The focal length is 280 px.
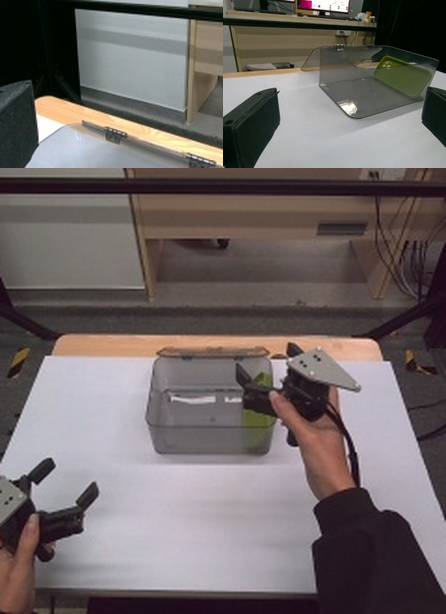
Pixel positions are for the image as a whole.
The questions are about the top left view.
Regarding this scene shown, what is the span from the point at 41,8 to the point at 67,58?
0.956ft

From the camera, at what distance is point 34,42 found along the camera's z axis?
60.86 inches

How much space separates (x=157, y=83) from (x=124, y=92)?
25.7 centimetres

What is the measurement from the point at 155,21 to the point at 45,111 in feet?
3.24

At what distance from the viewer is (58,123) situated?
539 millimetres

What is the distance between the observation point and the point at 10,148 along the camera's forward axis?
3.23 inches

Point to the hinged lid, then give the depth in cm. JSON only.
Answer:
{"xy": [177, 155], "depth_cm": 28.4}

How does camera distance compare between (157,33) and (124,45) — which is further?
(124,45)

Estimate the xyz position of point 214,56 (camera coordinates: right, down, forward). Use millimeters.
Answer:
(520, -139, 1356)

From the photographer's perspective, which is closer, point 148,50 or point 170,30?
point 170,30

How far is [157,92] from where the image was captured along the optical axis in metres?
1.61

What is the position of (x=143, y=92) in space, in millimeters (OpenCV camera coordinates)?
(198, 49, 1672)

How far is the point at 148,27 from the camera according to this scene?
1482mm

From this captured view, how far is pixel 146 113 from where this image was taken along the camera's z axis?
67.25 inches

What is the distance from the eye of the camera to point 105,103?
1845 mm

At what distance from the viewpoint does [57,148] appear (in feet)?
1.13

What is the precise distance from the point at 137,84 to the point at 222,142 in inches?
22.86

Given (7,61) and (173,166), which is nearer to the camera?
(173,166)
